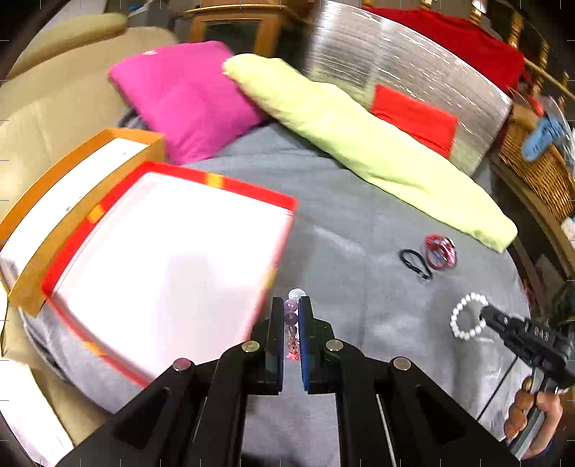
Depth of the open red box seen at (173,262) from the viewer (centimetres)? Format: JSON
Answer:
{"estimate_cm": 22.5}
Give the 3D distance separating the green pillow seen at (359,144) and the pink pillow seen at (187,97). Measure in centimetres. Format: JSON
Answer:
{"estimate_cm": 36.3}
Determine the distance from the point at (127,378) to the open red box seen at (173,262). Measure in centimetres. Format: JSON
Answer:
{"estimate_cm": 14.1}
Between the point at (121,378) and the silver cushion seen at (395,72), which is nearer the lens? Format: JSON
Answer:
{"estimate": "point at (121,378)"}
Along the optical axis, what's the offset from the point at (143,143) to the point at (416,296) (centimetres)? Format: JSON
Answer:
{"estimate_cm": -4.6}
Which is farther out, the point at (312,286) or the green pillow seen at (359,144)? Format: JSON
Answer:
{"estimate": "green pillow seen at (359,144)"}
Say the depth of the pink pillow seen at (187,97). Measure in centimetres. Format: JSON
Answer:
{"estimate_cm": 32.9}
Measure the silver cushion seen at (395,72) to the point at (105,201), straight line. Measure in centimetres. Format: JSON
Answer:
{"estimate_cm": 109.0}
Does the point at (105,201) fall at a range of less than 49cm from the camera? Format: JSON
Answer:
{"estimate": true}
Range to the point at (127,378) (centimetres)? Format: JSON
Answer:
{"estimate_cm": 14.7}
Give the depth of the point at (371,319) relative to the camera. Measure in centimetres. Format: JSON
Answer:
{"estimate_cm": 23.6}
